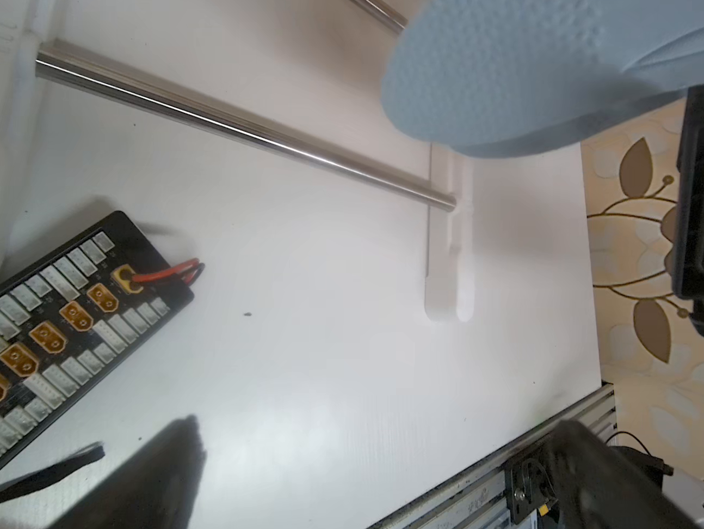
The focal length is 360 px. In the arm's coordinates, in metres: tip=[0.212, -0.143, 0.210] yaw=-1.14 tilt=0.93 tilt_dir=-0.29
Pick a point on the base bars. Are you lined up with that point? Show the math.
Base bars: at (241, 128)
Going straight down, the gripper lands at: (180, 358)
Error right in the image: about 0.027 m
Error up in the image: about 0.159 m
Image right, in the arm's axes = (cos(yaw), sin(yaw)) = (cos(-1.14), sin(-1.14)) = (0.418, -0.909)
Image up, in the arm's axes = (-sin(yaw), cos(yaw)) = (0.909, 0.418)
Move = error right * image right + error up * image up = 0.027 * (0.418, -0.909) + 0.159 * (0.909, 0.418) = (0.156, 0.042) m
New position = tip + move = (0.212, -0.143) + (0.156, 0.042) = (0.368, -0.101) m
Distance to move = sqrt(0.156^2 + 0.042^2) = 0.162 m
Lined up (within 0.02 m)? 0.162 >= 0.02, so no
